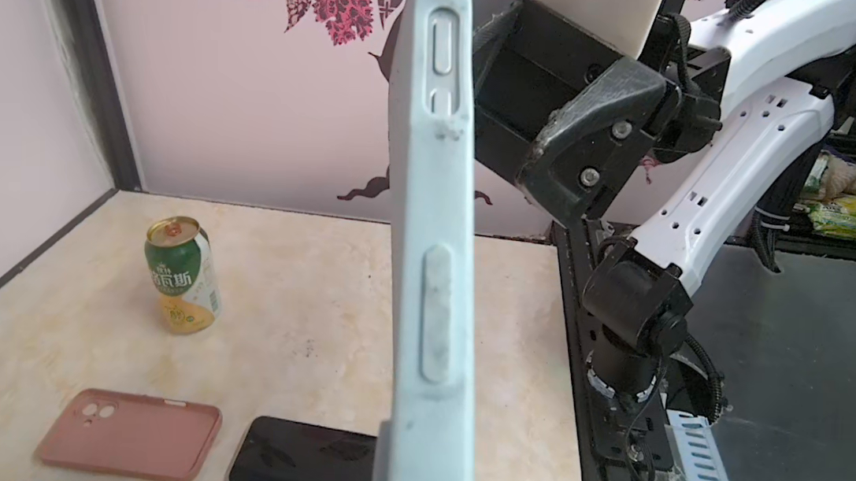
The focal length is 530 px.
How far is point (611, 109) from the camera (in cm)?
19.1
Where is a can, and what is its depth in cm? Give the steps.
Location: (176, 249)
Opposite edges: (170, 217), (193, 331)
Apparent size = √((193 − 170)² + (331 − 217)²) = 116 px
Real size ≈ 12.4 cm
Distance from the camera = focal length × real size / apparent size = 530 × 12.4 / 116 = 56.7 cm
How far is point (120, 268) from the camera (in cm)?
70.9
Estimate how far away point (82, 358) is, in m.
0.58
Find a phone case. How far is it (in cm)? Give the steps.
Location: (139, 435)
Opposite edges: (54, 424), (209, 446)
Apparent size = √((209 − 54)² + (446 − 424)²) = 157 px
Real size ≈ 15.4 cm
Distance from the camera = focal length × real size / apparent size = 530 × 15.4 / 157 = 52.0 cm
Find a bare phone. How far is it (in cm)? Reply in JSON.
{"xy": [307, 465], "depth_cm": 47.7}
